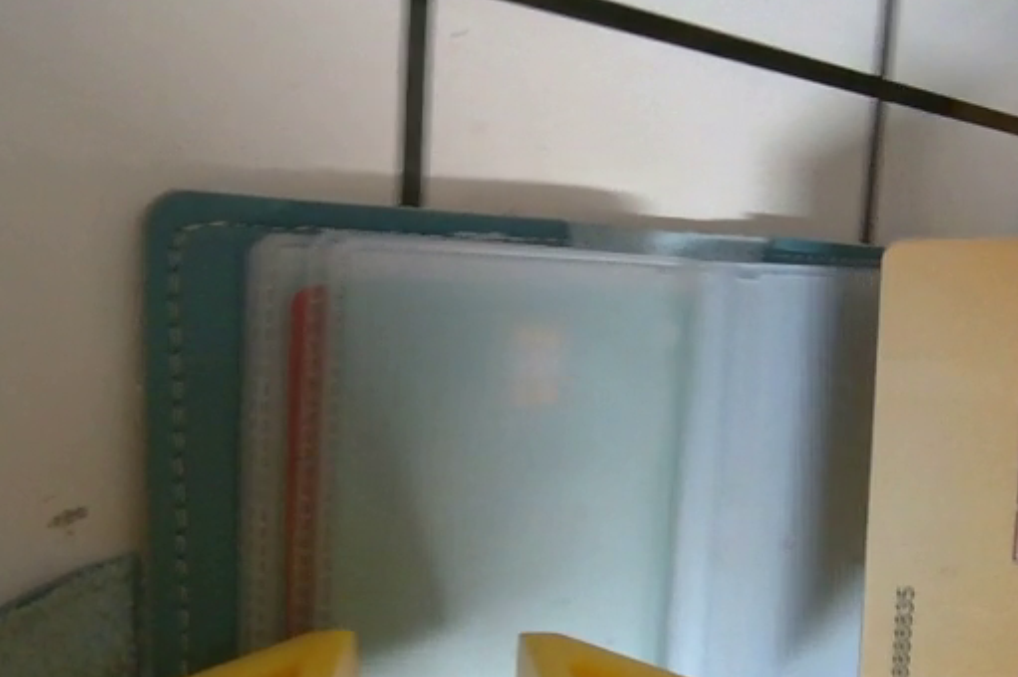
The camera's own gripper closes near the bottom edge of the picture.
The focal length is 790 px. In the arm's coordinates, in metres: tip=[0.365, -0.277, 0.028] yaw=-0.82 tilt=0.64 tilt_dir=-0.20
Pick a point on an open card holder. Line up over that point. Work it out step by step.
Open card holder: pixel (192, 456)
Where the gripper would land: (399, 638)
Error right in the picture ≈ -0.024 m
Error up in the picture ≈ 0.025 m
Picture right, in the arm's axes = (cos(yaw), sin(yaw)) = (cos(-0.82), sin(-0.82)) = (0.682, -0.731)
Picture up, in the arm's axes = (-sin(yaw), cos(yaw)) = (0.731, 0.682)
Move = error right × picture right + error up × picture up = -0.024 × (0.682, -0.731) + 0.025 × (0.731, 0.682) = (0.002, 0.035) m
Goal = tip + move = (0.365, -0.277) + (0.002, 0.035) = (0.367, -0.242) m
Length of the move = √(0.002² + 0.035²) = 0.035 m
Lined up before the move (within 0.02 m)? 0.035 ≥ 0.02, so no
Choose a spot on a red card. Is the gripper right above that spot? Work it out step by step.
Red card: pixel (305, 476)
Where the gripper would land: (399, 638)
Error right in the picture ≈ -0.012 m
Error up in the picture ≈ 0.022 m
Picture right, in the arm's axes = (cos(yaw), sin(yaw)) = (cos(-0.82), sin(-0.82)) = (0.682, -0.731)
Picture up, in the arm's axes = (-sin(yaw), cos(yaw)) = (0.731, 0.682)
Move = error right × picture right + error up × picture up = -0.012 × (0.682, -0.731) + 0.022 × (0.731, 0.682) = (0.008, 0.024) m
Goal = tip + move = (0.365, -0.277) + (0.008, 0.024) = (0.373, -0.253) m
Length of the move = √(0.008² + 0.024²) = 0.025 m
Lined up (within 0.02 m)? 0.025 ≥ 0.02, so no
